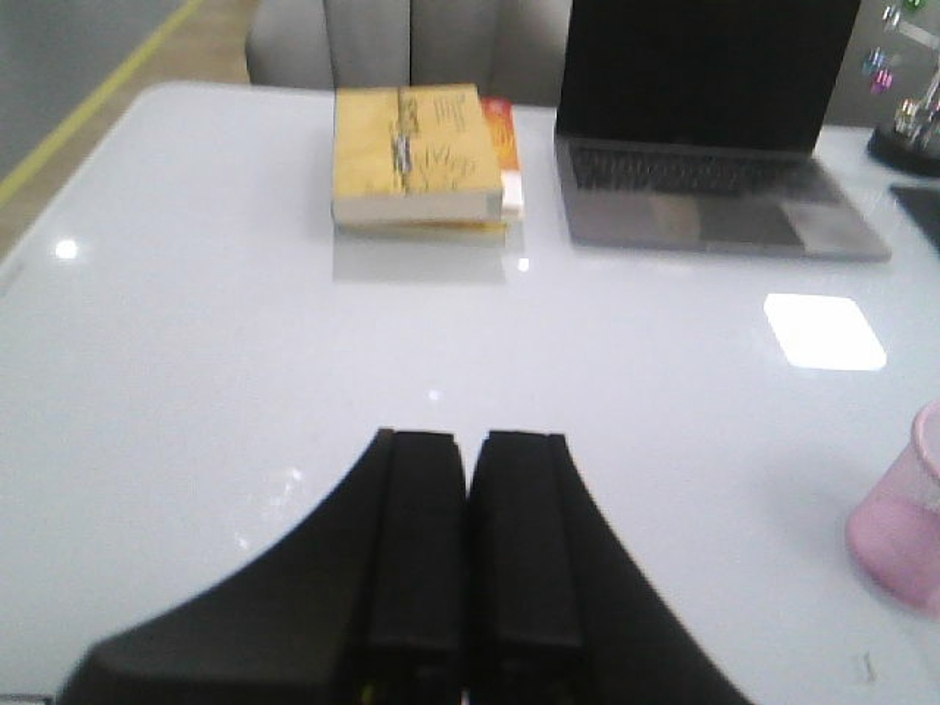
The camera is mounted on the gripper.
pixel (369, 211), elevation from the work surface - 4.6 cm
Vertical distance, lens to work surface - 37.8 cm
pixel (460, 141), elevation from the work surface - 6.6 cm
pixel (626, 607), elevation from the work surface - 30.5 cm
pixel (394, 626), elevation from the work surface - 30.5 cm
